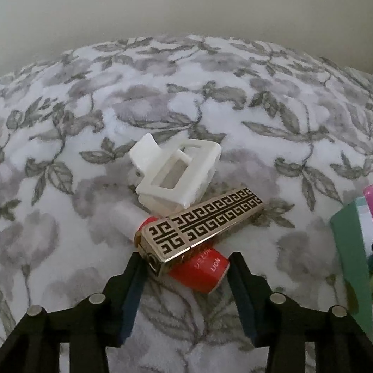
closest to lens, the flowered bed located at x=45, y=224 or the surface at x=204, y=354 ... The surface at x=204, y=354
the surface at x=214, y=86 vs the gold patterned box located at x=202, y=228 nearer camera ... The gold patterned box located at x=202, y=228
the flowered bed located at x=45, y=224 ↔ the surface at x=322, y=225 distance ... 8.1 in
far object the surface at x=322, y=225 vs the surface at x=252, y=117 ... The surface at x=252, y=117
